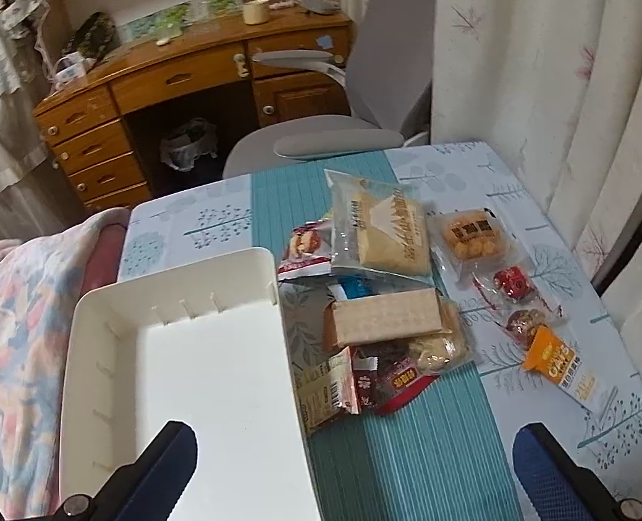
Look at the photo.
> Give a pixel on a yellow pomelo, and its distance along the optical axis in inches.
yellow pomelo not found
> Estimate the camera's range to point <492, 273>.
18.0in
> From where this photo was taken, how far away is point <225, 352>?
16.5in
> Find the white tray. Give the pixel, then the depth in inches.
<105, 357>, 15.8in
